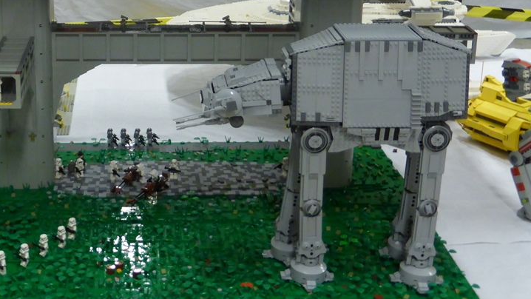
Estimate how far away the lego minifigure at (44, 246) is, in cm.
166.0
